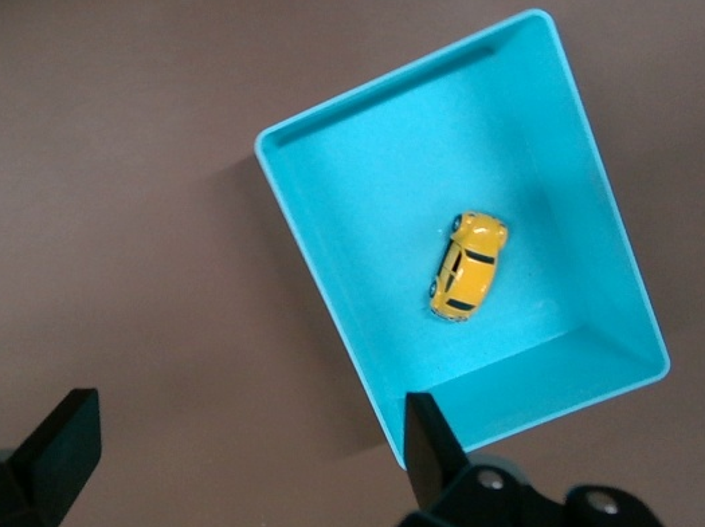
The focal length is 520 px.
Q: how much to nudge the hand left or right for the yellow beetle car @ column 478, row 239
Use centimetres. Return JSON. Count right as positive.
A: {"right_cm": 19.1}
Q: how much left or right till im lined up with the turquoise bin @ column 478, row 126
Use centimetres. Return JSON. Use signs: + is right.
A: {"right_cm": 19.5}
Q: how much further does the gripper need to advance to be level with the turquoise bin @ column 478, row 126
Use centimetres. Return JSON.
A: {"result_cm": 35.2}
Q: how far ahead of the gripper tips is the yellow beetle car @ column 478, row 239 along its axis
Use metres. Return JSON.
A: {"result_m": 0.329}
